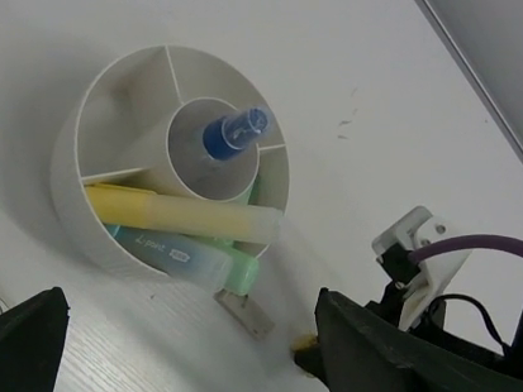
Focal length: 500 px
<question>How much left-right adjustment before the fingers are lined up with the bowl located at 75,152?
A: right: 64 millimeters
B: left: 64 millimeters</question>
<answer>B</answer>
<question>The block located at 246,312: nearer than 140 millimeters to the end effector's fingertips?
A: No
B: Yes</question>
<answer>A</answer>
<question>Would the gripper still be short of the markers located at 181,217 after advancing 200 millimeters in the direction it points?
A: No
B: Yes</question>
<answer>A</answer>
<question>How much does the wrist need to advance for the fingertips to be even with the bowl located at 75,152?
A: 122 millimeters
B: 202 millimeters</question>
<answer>A</answer>
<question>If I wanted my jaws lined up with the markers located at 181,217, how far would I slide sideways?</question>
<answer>left: 9 millimeters</answer>
